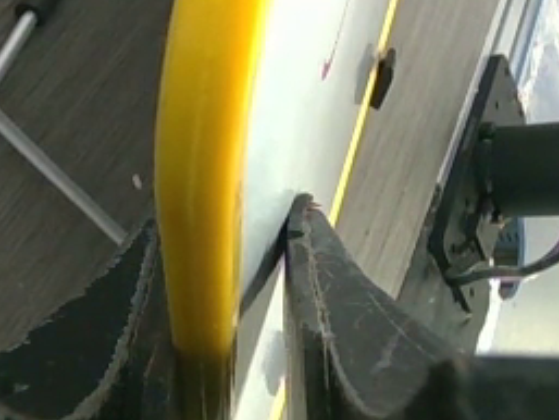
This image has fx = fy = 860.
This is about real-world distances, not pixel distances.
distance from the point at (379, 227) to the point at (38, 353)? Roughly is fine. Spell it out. Thirty-nine centimetres.
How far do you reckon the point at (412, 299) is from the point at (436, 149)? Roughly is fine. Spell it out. Ten centimetres.
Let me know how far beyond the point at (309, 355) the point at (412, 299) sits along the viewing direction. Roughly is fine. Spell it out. Forty-one centimetres.
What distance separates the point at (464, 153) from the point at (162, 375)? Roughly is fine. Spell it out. Fifty centimetres.
